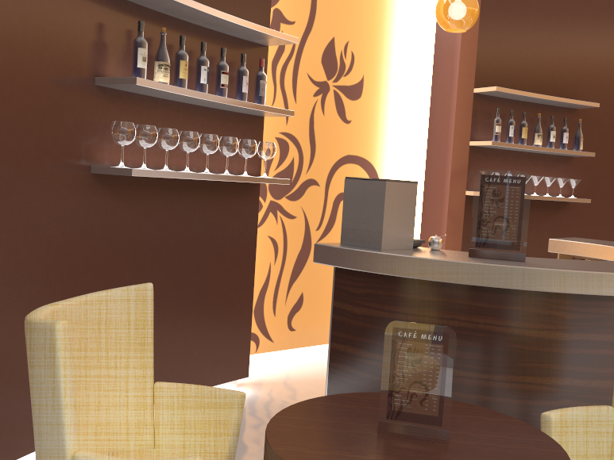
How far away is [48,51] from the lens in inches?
121

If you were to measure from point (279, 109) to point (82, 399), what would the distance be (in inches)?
95.2

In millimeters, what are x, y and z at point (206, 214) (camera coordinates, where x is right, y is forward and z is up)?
(-592, 4187, 92)

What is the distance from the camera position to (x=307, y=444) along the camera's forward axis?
1.95 metres

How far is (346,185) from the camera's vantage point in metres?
3.51

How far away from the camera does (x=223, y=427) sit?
7.84 ft

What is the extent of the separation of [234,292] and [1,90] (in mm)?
2006

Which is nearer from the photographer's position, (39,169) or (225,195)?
(39,169)

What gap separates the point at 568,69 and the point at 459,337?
4203mm

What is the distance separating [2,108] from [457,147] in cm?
408

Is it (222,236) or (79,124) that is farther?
(222,236)

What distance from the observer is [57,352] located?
1766mm

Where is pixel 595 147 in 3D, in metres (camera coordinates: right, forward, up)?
(2.74, 6.63, 0.79)

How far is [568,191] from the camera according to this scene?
656 cm

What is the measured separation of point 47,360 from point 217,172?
2.53 m

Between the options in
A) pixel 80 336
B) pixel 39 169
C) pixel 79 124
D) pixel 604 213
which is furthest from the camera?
pixel 604 213

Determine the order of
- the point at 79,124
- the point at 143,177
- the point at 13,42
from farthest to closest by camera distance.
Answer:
the point at 143,177, the point at 79,124, the point at 13,42

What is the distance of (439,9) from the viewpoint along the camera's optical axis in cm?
473

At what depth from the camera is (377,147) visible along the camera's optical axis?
20.7 feet

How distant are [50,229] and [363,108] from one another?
355 centimetres

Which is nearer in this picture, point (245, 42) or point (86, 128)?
point (86, 128)

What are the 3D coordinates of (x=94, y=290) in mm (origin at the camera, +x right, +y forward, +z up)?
(-1046, 3488, -299)

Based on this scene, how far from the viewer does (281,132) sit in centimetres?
559
